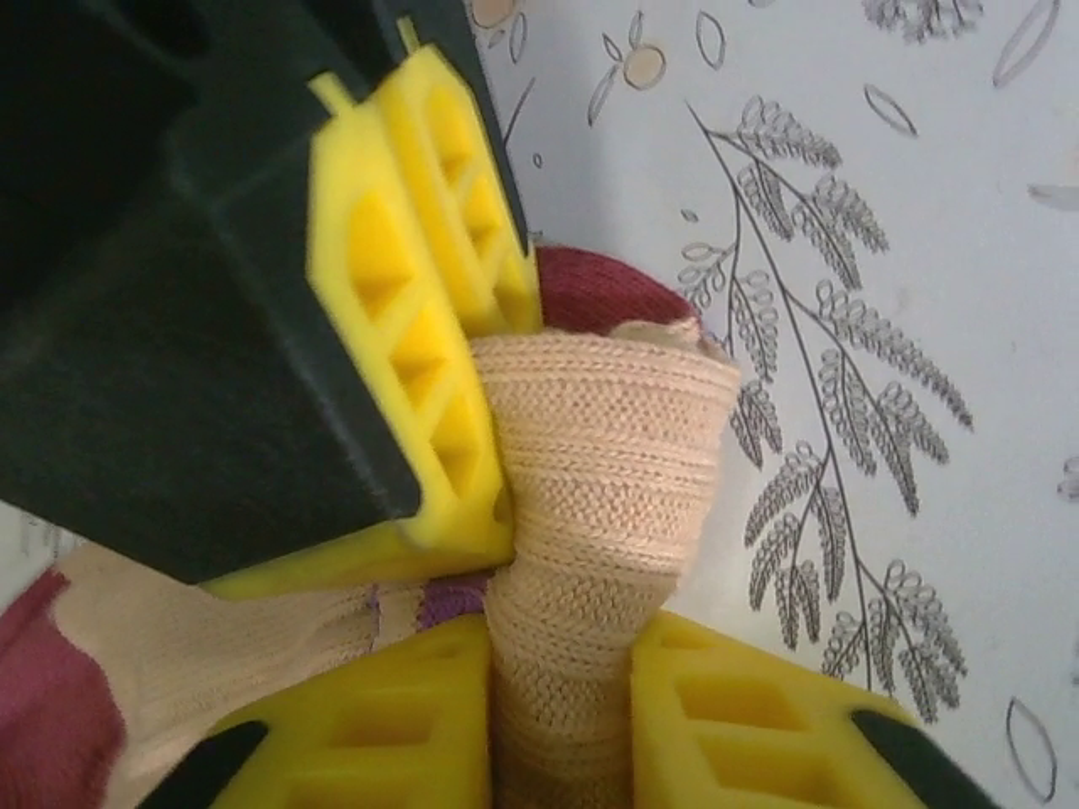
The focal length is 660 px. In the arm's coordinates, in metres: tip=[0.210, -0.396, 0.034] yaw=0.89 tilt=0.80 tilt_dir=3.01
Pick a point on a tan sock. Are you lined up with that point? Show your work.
Tan sock: pixel (607, 455)
Where the gripper would land, going straight down: (557, 645)
Offset right in the picture: about 0.017 m
Offset up in the picture: about 0.024 m
Picture right, in the arm's axes = (cos(yaw), sin(yaw)) = (cos(0.89), sin(0.89)) = (0.629, 0.777)
Picture up, in the arm's axes = (-sin(yaw), cos(yaw)) = (-0.777, 0.629)
Move = offset right * picture right + offset up * picture up = 0.017 * (0.629, 0.777) + 0.024 * (-0.777, 0.629) = (-0.008, 0.028) m
Goal = tip + move = (0.210, -0.396) + (-0.008, 0.028) = (0.202, -0.368) m
Length of the move = sqrt((-0.008)^2 + 0.028^2) = 0.029 m
Lined up (within 0.02 m)? 0.029 >= 0.02, so no
